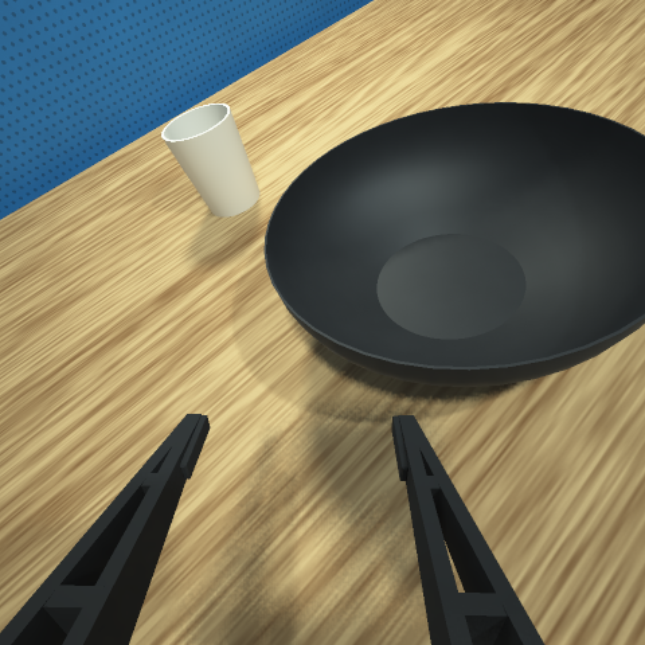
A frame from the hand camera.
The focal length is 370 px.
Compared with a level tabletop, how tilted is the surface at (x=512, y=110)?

roughly 86 deg

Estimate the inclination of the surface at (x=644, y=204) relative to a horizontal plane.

roughly 65 deg

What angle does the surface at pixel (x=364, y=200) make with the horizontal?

roughly 43 deg

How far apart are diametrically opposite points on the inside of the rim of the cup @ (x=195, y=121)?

roughly 5.2 cm

